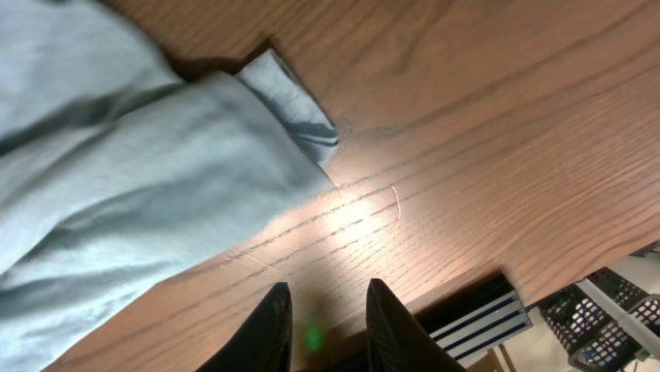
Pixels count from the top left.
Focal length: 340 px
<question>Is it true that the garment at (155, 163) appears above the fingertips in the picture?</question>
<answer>Yes.</answer>
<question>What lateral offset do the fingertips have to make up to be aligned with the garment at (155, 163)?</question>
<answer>It comes to 10.8 cm left.</answer>
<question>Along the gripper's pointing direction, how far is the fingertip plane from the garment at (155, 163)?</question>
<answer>Roughly 12.2 cm.</answer>
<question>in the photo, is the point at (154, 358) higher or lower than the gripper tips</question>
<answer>The point at (154, 358) is lower in the photo.</answer>
